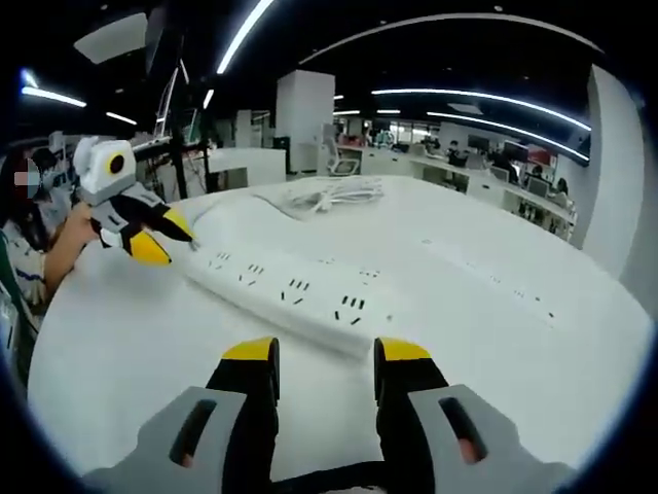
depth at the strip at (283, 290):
17.4 centimeters
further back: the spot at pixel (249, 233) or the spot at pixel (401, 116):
The spot at pixel (401, 116)
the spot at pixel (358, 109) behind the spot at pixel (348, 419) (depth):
470.9 centimeters
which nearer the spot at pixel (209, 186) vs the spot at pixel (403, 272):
The spot at pixel (403, 272)
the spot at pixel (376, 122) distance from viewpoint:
476.2 centimeters
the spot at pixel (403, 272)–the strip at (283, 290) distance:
14.8 centimeters
